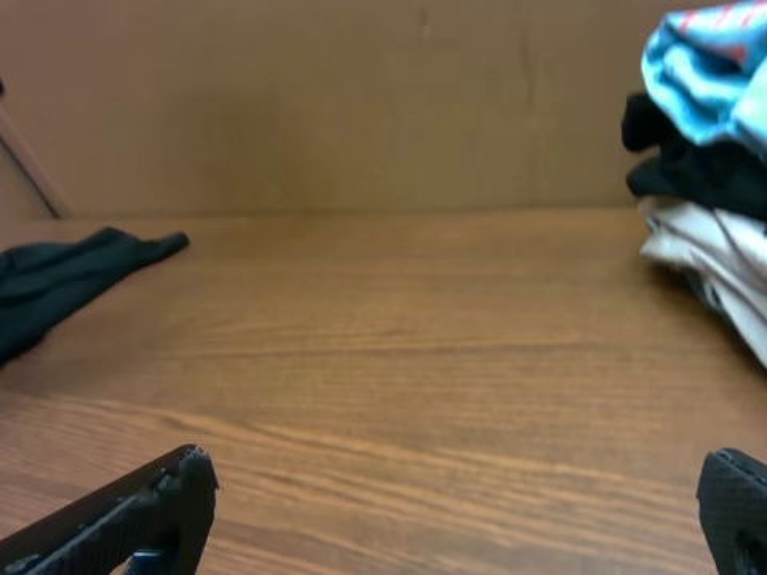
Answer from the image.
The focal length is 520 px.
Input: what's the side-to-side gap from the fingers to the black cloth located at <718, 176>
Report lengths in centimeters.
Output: Just about 17.4 centimeters to the right.
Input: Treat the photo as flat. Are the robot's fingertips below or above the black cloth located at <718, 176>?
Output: In the photo, the robot's fingertips are below the black cloth located at <718, 176>.
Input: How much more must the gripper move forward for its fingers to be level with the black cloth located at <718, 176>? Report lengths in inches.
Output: 10.8 inches more.
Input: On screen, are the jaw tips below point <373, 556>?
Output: No.
